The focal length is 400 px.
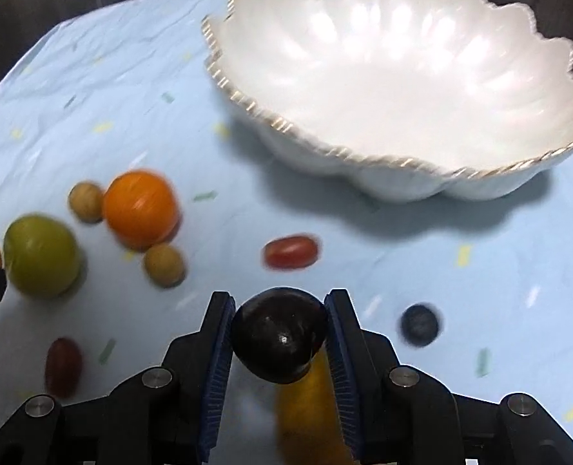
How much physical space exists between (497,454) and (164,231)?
7.65 inches

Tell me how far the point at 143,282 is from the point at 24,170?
0.154m

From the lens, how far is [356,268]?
8.35 inches

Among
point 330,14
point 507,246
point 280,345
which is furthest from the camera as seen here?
point 330,14

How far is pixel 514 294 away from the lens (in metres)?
0.195

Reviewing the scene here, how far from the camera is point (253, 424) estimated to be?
0.167 m

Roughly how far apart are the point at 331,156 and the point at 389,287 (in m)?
0.077

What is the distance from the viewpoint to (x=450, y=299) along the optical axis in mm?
198

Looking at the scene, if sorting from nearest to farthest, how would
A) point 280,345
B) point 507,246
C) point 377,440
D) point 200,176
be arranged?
point 377,440
point 280,345
point 507,246
point 200,176

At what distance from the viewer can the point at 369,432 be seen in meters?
0.067

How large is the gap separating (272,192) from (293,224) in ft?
0.089

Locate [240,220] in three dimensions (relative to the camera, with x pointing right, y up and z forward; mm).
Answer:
(-27, 7, 234)

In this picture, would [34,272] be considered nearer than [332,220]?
Yes

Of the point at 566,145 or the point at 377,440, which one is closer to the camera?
the point at 377,440

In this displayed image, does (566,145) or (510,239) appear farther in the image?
(510,239)

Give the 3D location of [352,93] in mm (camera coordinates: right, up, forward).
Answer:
(52, 109, 295)

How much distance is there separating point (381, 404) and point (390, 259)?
0.147 metres

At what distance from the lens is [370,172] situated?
0.584ft

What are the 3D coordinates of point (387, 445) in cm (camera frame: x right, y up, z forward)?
(1.9, -4.1, 6.6)

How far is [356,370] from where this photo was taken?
0.082 m

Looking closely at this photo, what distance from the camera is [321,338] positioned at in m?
0.110

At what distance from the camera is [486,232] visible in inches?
8.63

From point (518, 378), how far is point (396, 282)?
0.086m
